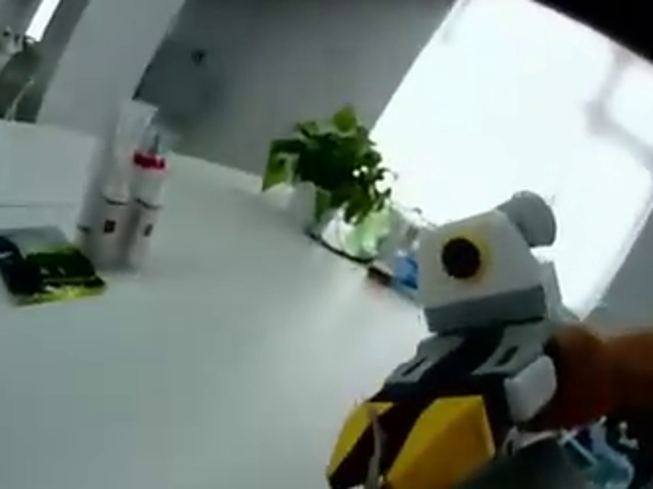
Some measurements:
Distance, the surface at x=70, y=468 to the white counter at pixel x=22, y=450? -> 3.4 cm.
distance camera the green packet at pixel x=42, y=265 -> 36.3 cm.
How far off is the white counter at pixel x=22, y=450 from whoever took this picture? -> 18.1 cm.
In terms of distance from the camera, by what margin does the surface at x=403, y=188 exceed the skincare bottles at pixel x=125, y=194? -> 218.1 cm.
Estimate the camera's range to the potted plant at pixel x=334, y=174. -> 120.1 cm.
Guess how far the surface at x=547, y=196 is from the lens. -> 223.8 cm.
